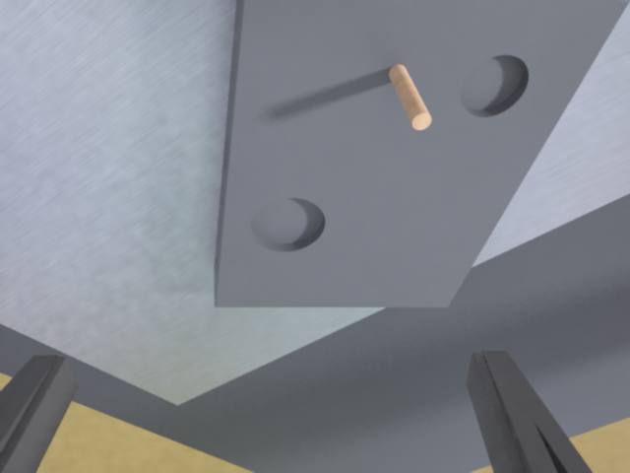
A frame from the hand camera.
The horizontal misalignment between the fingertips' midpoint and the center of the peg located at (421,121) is 0.046 m.
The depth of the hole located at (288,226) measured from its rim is 0.004 m.
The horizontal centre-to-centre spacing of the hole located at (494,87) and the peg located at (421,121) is 0.032 m.
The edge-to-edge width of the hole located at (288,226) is 0.028 m.
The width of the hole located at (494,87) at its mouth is 0.021 m.
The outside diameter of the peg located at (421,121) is 0.005 m.
